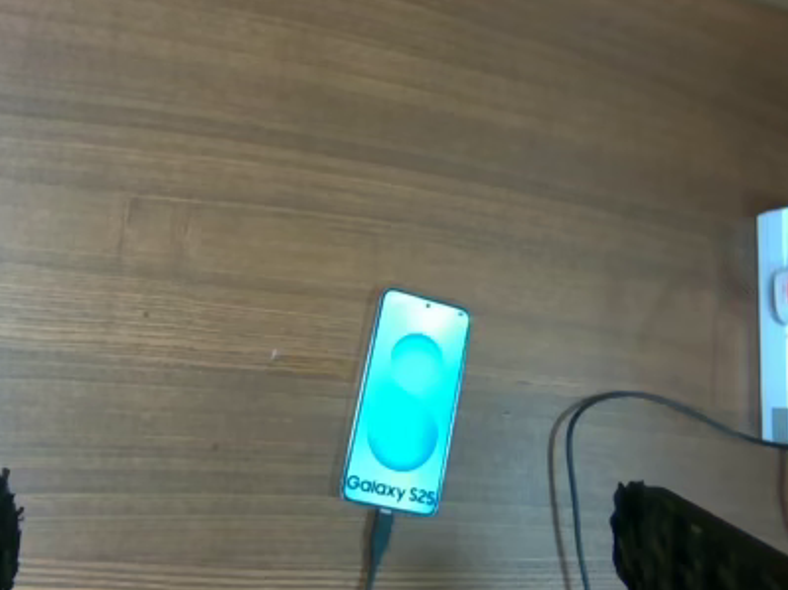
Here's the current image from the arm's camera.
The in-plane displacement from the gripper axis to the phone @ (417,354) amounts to 61mm right and 165mm down.
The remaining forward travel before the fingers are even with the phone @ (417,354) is 311mm.
